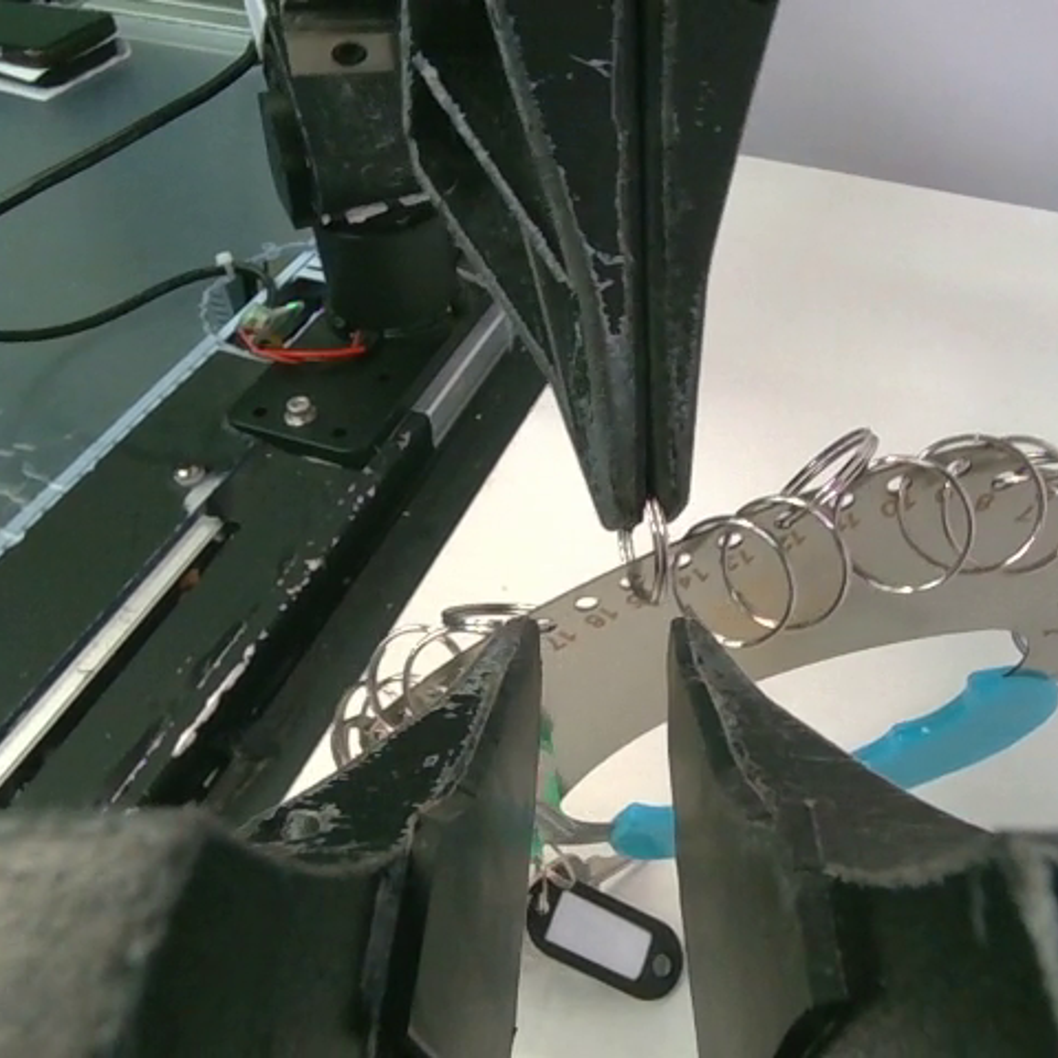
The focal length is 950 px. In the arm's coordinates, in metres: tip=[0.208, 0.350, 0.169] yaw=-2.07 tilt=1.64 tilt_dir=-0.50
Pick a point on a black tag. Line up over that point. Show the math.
Black tag: at (596, 935)
Going straight down, the gripper lands at: (612, 982)
Gap right in the picture ≈ -0.005 m
Gap up in the picture ≈ 0.013 m
Picture right, in the arm's axes = (cos(yaw), sin(yaw)) = (cos(-2.07), sin(-2.07)) = (-0.479, -0.878)
Picture up, in the arm's axes = (-sin(yaw), cos(yaw)) = (0.878, -0.479)
Move = gap right × picture right + gap up × picture up = -0.005 × (-0.479, -0.878) + 0.013 × (0.878, -0.479) = (0.014, -0.002) m
Goal = tip + move = (0.208, 0.350) + (0.014, -0.002) = (0.222, 0.348) m
Distance to move = √(0.014² + (-0.002)²) = 0.014 m
Lined up before the move (within 0.02 m)? 0.014 < 0.02, so yes
